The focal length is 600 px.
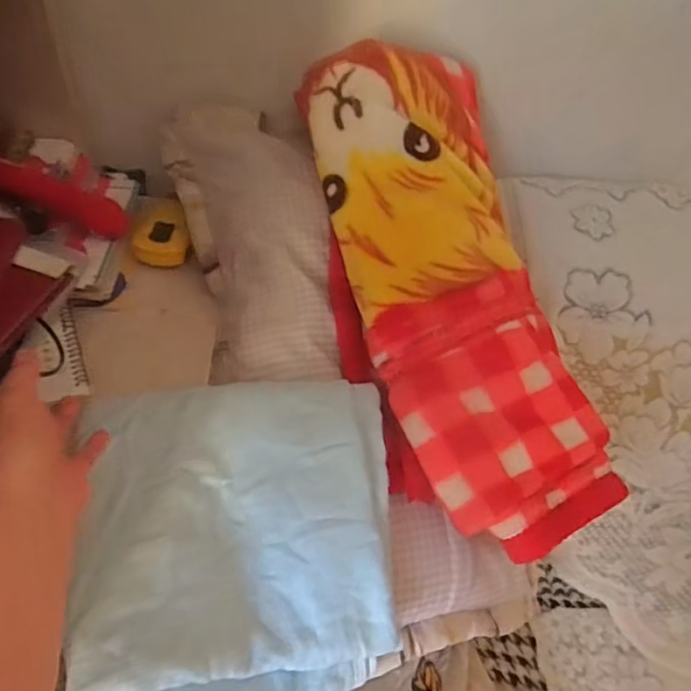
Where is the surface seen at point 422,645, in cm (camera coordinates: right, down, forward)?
(7.9, 30.5, 60.6)

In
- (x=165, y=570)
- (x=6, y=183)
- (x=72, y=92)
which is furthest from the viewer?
(x=72, y=92)

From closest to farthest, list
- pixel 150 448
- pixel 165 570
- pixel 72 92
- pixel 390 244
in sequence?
pixel 165 570, pixel 150 448, pixel 390 244, pixel 72 92

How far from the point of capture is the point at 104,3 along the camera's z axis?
758 millimetres

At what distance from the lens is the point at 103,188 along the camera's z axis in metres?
0.847

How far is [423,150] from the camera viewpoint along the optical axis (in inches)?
26.06

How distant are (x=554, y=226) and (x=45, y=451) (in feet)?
2.308

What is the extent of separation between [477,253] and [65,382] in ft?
1.478

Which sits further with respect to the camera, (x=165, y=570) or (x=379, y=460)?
(x=379, y=460)

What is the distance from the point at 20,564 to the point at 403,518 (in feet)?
1.272

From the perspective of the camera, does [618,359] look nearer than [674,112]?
Yes

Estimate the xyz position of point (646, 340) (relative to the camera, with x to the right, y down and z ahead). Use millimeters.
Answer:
(410, -7, 811)

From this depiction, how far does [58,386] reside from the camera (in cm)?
60.0

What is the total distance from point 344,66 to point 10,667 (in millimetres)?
631

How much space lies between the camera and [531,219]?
83.6 centimetres

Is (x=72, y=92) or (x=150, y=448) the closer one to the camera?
(x=150, y=448)

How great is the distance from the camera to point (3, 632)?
11.01 inches

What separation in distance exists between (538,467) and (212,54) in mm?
682

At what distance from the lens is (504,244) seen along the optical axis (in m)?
0.668

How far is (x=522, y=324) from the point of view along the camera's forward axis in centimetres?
63.9

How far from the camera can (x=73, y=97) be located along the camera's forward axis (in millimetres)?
804

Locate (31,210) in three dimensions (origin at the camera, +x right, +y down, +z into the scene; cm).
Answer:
(-37.0, -15.9, 70.2)

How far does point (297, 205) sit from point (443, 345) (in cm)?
26.0
